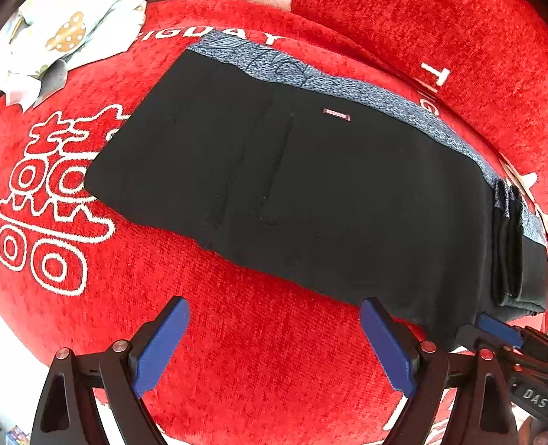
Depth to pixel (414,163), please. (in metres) 0.172 metres.
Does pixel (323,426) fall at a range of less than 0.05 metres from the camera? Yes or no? No.
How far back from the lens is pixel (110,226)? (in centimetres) 13.7 centimetres.
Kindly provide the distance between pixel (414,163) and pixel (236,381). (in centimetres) 23.2 centimetres.
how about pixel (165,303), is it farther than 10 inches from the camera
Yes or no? No.
